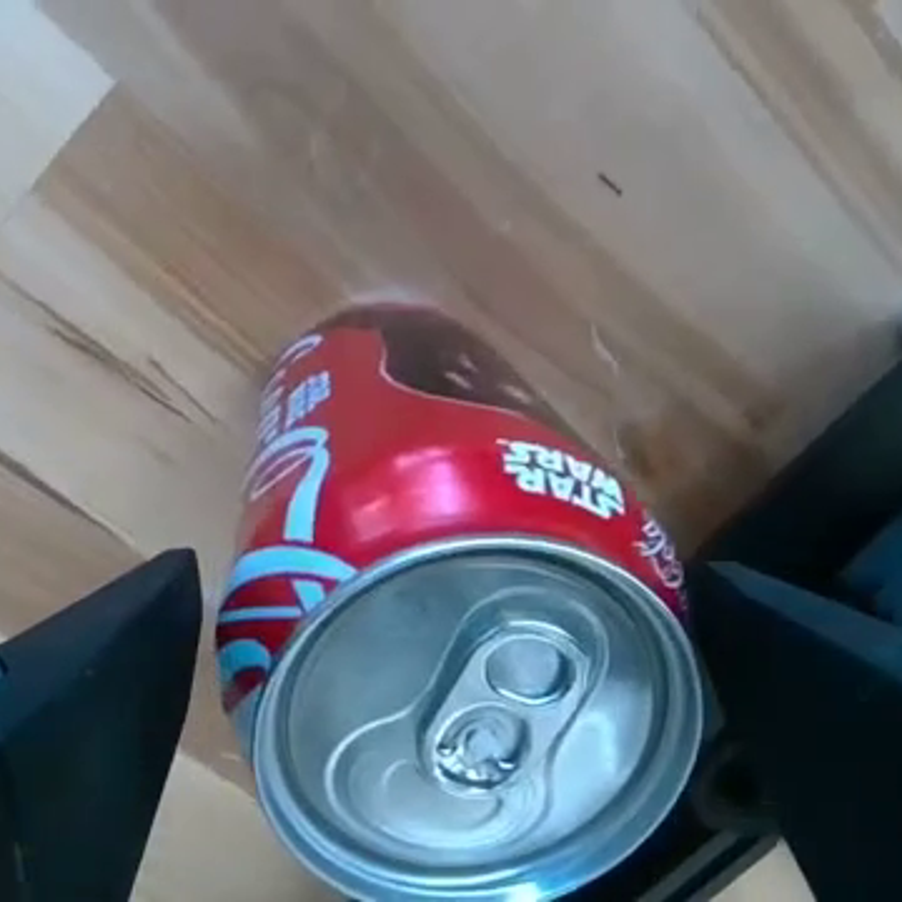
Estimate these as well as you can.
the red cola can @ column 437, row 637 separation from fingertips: 11 mm
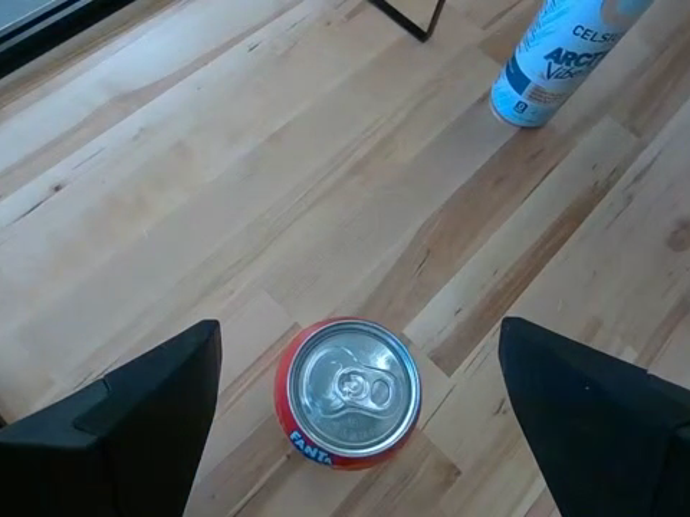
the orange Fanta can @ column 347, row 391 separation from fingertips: 84 mm
